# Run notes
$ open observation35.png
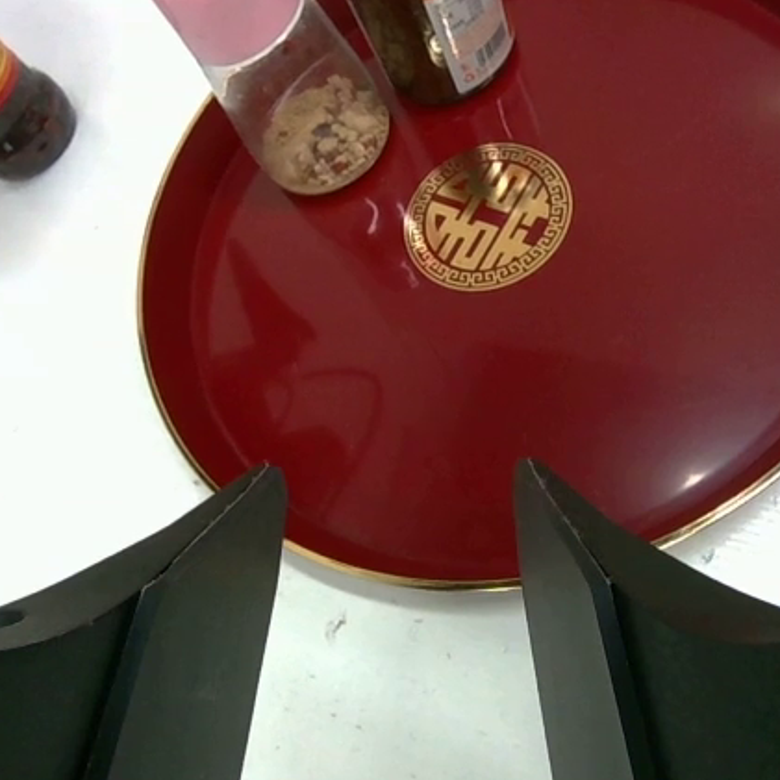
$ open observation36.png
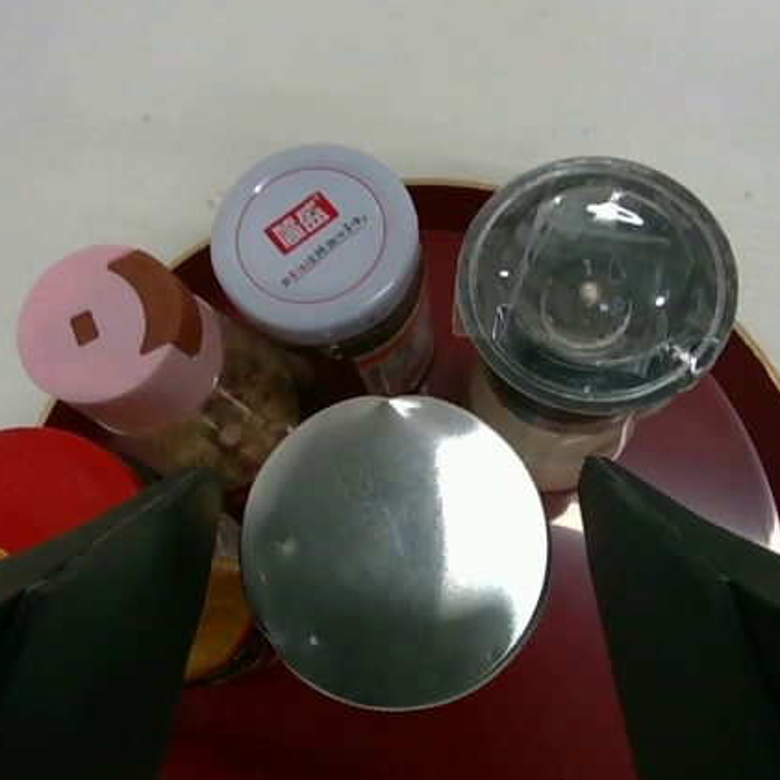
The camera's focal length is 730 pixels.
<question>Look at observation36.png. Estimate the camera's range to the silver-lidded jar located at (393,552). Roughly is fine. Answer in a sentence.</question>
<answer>The depth is 132 mm.</answer>
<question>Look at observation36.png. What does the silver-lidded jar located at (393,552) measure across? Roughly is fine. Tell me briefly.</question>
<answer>The silver-lidded jar located at (393,552): about 56 mm.</answer>
